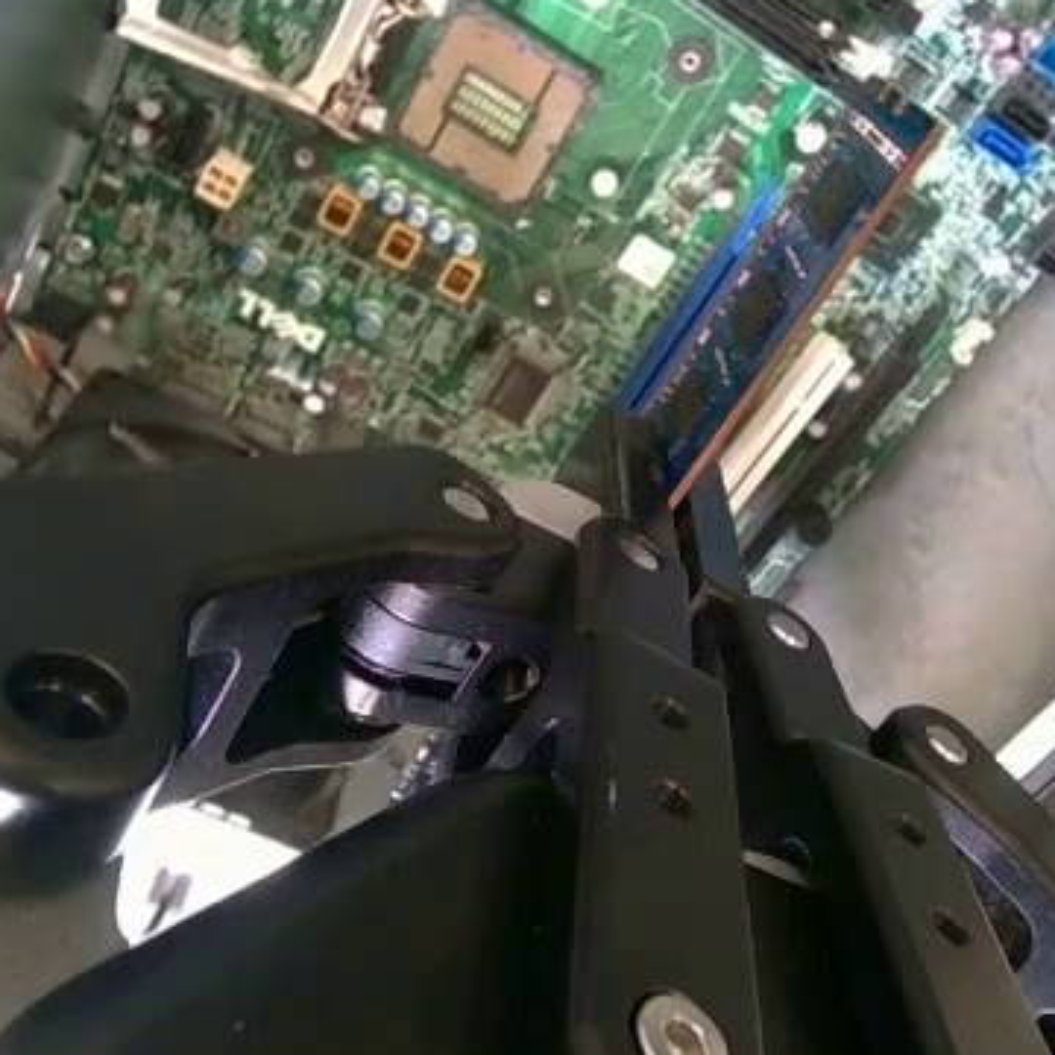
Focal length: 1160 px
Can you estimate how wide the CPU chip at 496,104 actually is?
0.040 m.
